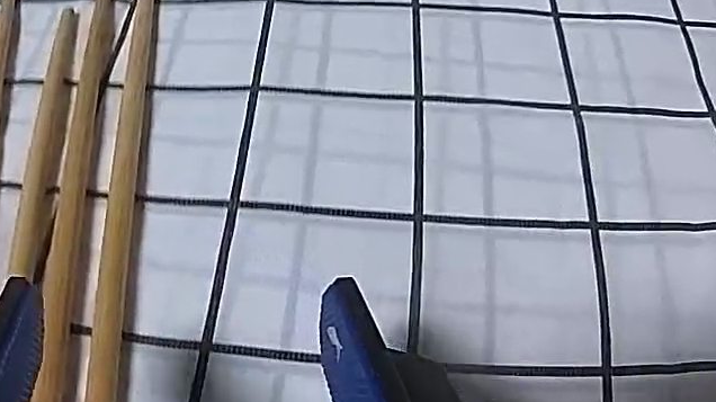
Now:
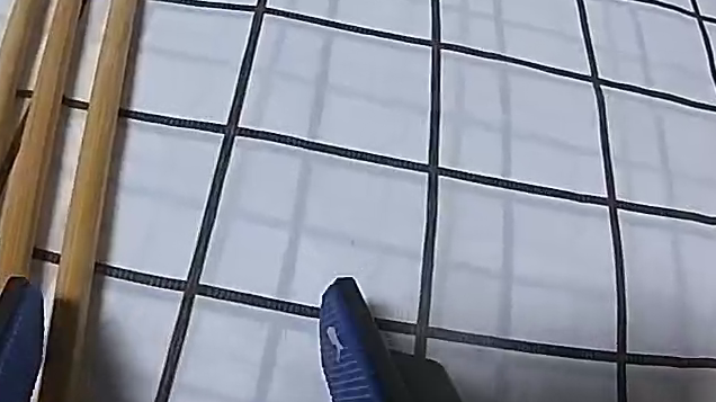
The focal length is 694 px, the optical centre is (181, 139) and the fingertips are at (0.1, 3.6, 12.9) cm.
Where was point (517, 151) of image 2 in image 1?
[500, 189]
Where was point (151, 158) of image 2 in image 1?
[166, 236]
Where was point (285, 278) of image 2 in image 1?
[288, 331]
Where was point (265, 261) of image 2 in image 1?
[270, 318]
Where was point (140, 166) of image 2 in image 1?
[157, 244]
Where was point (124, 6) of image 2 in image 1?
[134, 99]
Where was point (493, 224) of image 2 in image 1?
[478, 262]
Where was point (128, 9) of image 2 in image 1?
[138, 102]
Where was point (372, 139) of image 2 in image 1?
[362, 196]
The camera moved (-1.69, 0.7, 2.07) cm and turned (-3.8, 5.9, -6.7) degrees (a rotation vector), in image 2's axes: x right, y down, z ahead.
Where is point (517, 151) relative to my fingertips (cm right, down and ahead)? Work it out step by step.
In image 1: (500, 189)
Lens distortion: large, but it has little effect on this depth
With the camera's turn undone = (500, 189) rotated by (3.8, -5.9, 6.7) degrees = (411, 173)
Parallax in x = 411 − 517 = -106 px
Pixels from centre = 411 − 181 = 230 px
Depth = (focal length × move right − pixels from centre × move ahead) ÷ parallax = (694 × (-1.69) − 230 × 2.07) ÷ (-106) = (-1172.86 − 476.1) ÷ (-106) = -1648.96 ÷ (-106) = 15.6 cm
Right of the camera ≈ 8.2 cm
Down from the camera ≈ 0.3 cm
Offset = (right, down, depth) − fingertips = (8.2, 0.3, 15.6) − (0.1, 3.6, 12.9) = (8.1, -3.3, 2.7) cm
Between the fingers? no
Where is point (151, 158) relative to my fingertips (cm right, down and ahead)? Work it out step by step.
In image 1: (166, 236)
Lens distortion: small
With the camera's turn undone = (166, 236) rotated by (3.8, -5.9, 6.7) degrees = (86, 184)
Parallax in x = 86 − 151 = -65 px
Pixels from centre = 86 − 181 = -95 px
Depth = (focal length × move right − pixels from centre × move ahead) ÷ parallax = (694 × (-1.69) − (-95) × 2.07) ÷ (-65) = (-1172.86 − (-196.65)) ÷ (-65) = -976.21 ÷ (-65) = 15.0 cm
Right of the camera = (x − centre x) × depth ÷ focal length = (151 − 181) × 15.0 ÷ 694 = -0.6 cm
Down from the camera = (y − centre y) × depth ÷ focal length = (158 − 139) × 15.0 ÷ 694 = 0.4 cm
Offset = (right, down, depth) − fingertips = (-0.6, 0.4, 15.0) − (0.1, 3.6, 12.9) = (-0.7, -3.2, 2.1) cm
Between the fingers? no
